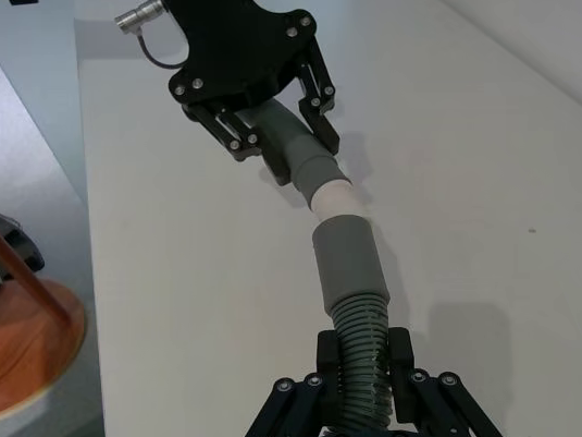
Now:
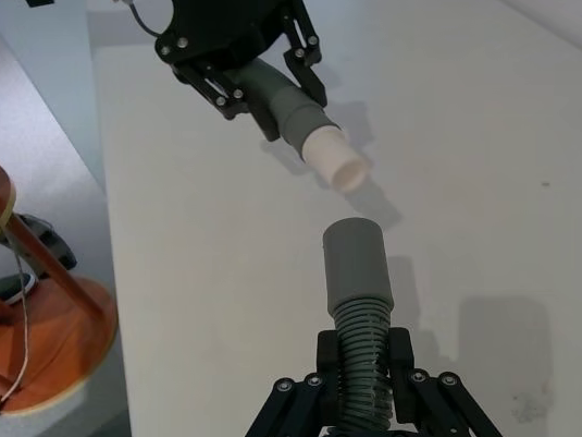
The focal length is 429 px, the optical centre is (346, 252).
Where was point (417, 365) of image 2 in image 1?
hidden
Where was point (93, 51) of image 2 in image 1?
[81, 63]
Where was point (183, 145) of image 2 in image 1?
[174, 170]
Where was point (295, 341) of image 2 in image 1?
hidden
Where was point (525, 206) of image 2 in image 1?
[512, 253]
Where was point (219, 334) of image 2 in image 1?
[208, 375]
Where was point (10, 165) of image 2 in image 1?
out of view
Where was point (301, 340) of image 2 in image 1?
hidden
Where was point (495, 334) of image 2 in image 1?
[481, 383]
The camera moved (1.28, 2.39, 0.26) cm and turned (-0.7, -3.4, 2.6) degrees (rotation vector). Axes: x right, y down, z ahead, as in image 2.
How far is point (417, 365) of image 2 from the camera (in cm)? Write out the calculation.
Same point in image 1: hidden, so can't triangulate
Depth ≈ 24.1 cm
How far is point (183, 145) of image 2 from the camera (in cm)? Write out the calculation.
Same point in image 1: (174, 170)
Lens distortion: small
Corrected for the turn = (174, 170) rotated by (0.7, 3.4, -2.6) degrees = (199, 174)
Disparity in y = 174 − 145 = 29 px
Pixels from centre = 174 − 252 = -78 px
Depth = (focal length × move down − pixels from centre × move ahead) / disparity = (429 × 2.39 − (-78) × 0.26) / 29 = (1025.31 − (-20.28)) / 29 = 1045.59 / 29 = 36.1 cm
